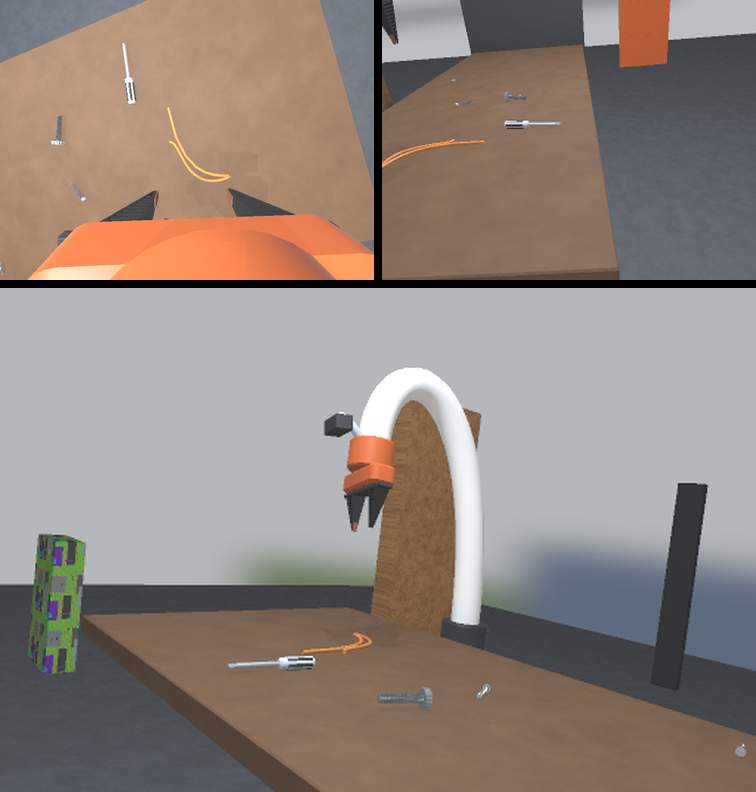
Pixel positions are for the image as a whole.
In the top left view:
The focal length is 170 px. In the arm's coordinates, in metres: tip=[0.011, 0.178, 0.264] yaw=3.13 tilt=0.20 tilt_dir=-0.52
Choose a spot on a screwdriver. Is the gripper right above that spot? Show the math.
Screwdriver: at (129, 80)
Where the gripper would land: (202, 159)
Offset right in the picture ~ -0.135 m
Offset up in the picture ~ 0.150 m
Picture right, in the arm's axes = (cos(yaw), sin(yaw)) = (cos(3.13), sin(3.13)) = (-1.000, 0.012)
Picture up, in the arm's axes = (-sin(yaw), cos(yaw)) = (-0.012, -1.000)
Move = offset right * picture right + offset up * picture up = -0.135 * (-1.000, 0.012) + 0.150 * (-0.012, -1.000) = (0.133, -0.152) m
New position = tip + move = (0.011, 0.178) + (0.133, -0.152) = (0.144, 0.026) m
Distance to move = sqrt(0.133**2 + (-0.152)**2) = 0.202 m
Lined up (within 0.02 m)? 0.202 >= 0.02, so no
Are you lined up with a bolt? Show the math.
Bolt: at (78, 193)
Where the gripper would land: (202, 159)
Offset right in the picture ~ -0.256 m
Offset up in the picture ~ -0.070 m
Picture right, in the arm's axes = (cos(yaw), sin(yaw)) = (cos(3.13), sin(3.13)) = (-1.000, 0.012)
Picture up, in the arm's axes = (-sin(yaw), cos(yaw)) = (-0.012, -1.000)
Move = offset right * picture right + offset up * picture up = -0.256 * (-1.000, 0.012) + (-0.070) * (-0.012, -1.000) = (0.257, 0.067) m
New position = tip + move = (0.011, 0.178) + (0.257, 0.067) = (0.268, 0.245) m
Distance to move = sqrt(0.257**2 + 0.067**2) = 0.266 m
Lined up (within 0.02 m)? 0.266 >= 0.02, so no
